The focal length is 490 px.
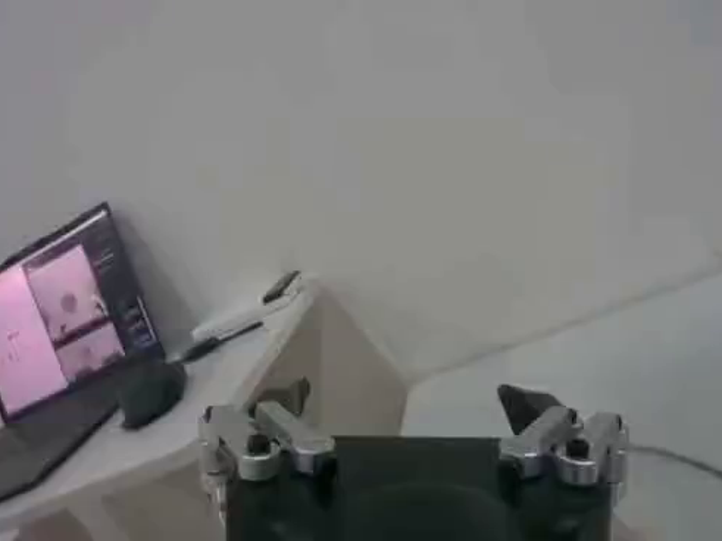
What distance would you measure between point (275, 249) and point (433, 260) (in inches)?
8.91

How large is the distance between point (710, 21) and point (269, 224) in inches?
22.64

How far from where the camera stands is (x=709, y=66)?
1.695 ft

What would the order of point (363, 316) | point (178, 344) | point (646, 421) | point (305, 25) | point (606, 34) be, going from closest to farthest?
point (646, 421), point (606, 34), point (305, 25), point (363, 316), point (178, 344)

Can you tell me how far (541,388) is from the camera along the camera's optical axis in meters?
0.563

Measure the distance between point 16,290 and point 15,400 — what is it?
0.182m

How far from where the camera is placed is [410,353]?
719 mm

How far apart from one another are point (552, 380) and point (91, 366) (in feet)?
2.176

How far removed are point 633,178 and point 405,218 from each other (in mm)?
285

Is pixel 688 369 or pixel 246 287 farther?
pixel 246 287

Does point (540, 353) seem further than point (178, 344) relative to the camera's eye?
No

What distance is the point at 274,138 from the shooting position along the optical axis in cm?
65.1

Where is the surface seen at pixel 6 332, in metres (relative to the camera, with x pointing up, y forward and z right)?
(-0.101, 0.801, -0.571)

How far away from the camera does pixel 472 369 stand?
2.200 ft

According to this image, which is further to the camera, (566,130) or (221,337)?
(221,337)

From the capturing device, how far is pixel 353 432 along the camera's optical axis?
0.788 metres

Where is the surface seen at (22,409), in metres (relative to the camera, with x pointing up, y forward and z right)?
(-0.225, 0.802, -0.547)

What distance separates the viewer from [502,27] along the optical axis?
1.799 feet

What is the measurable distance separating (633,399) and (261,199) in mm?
518

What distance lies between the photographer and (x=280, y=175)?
668 mm

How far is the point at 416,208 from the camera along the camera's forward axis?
0.643 m

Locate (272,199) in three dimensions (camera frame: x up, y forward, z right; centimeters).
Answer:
(9.9, 68.1, -12.2)

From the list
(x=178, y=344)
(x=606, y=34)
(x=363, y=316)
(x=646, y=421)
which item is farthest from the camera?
(x=178, y=344)
